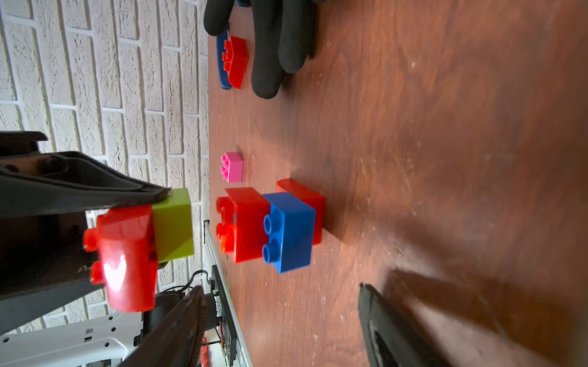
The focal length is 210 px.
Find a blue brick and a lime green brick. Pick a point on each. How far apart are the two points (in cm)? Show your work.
Blue brick: at (289, 232), depth: about 10.4 cm
Lime green brick: at (174, 222), depth: about 11.8 cm
Gap across the image: about 6.5 cm
Depth gap = 11.8 - 10.4 = 1.4 cm
Total distance = sqrt(gap across the image^2 + depth gap^2) = sqrt(6.5^2 + 1.4^2) = 6.6 cm
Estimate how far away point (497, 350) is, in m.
0.060
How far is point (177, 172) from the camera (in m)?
0.630
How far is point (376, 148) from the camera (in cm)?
9.3
